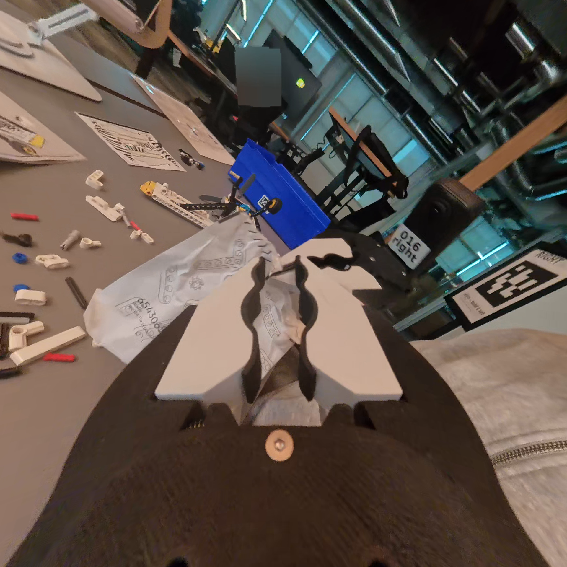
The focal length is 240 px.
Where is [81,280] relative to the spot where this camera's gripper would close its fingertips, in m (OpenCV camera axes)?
(-0.175, 0.012, 0.054)

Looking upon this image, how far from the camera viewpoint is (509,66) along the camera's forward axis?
114.68 inches

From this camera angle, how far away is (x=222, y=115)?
222.3 cm

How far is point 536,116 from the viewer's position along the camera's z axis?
2777 millimetres

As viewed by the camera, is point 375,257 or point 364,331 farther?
point 375,257

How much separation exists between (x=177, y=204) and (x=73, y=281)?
210mm

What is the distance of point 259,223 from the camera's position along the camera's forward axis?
23.61 inches

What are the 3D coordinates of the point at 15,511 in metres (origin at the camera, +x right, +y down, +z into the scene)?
(-0.131, 0.112, 0.116)

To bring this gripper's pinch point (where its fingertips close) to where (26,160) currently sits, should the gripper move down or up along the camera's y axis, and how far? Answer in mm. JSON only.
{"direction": "up", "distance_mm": 108}

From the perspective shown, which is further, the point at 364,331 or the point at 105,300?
the point at 105,300

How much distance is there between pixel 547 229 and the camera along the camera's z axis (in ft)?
10.749

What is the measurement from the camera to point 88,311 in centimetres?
17.8

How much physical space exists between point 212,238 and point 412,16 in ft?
17.879

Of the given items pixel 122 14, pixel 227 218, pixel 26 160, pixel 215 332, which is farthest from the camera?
pixel 122 14

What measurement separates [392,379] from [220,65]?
4.363 metres

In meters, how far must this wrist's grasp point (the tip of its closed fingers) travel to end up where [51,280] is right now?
0.190

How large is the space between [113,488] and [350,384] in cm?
5.6

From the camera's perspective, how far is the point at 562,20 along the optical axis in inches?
65.13

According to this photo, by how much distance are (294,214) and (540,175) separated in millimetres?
4178

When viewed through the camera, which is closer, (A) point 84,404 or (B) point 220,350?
(B) point 220,350

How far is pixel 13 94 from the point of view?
0.288m

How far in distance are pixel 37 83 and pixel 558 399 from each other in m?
0.691

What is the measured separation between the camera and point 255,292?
10.4cm

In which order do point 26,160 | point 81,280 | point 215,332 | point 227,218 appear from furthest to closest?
point 26,160 > point 81,280 > point 227,218 > point 215,332

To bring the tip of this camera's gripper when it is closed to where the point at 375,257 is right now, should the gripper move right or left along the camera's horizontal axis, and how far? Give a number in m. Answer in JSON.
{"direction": "right", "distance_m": 0.090}

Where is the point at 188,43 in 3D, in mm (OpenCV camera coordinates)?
(-825, -2088, 2067)

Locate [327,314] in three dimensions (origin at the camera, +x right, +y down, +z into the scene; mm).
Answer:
(17, 12, 91)
